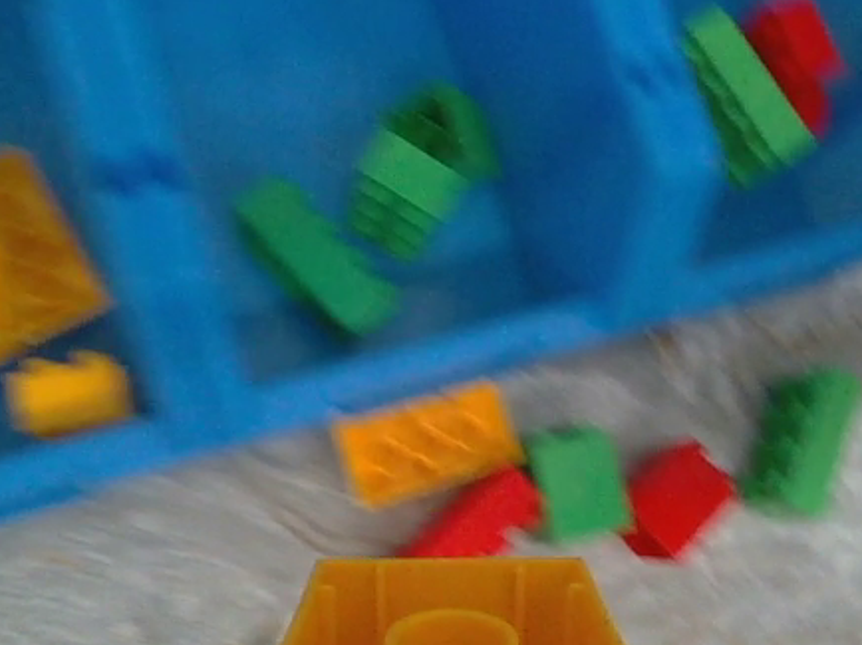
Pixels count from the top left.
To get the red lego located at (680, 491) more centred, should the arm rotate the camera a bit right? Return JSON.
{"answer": "yes"}
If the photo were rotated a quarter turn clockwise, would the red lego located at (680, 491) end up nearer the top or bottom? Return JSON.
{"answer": "bottom"}
